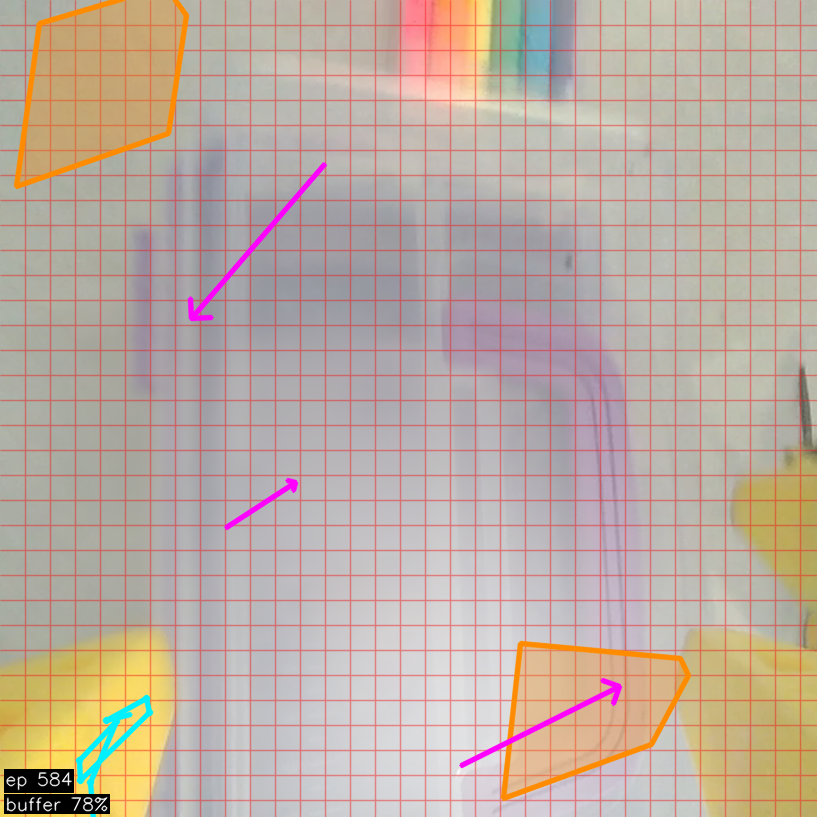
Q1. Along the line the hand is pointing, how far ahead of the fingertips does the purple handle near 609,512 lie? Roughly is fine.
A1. About 9 centimeters along the axis.

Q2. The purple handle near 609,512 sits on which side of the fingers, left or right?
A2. My answer: right.

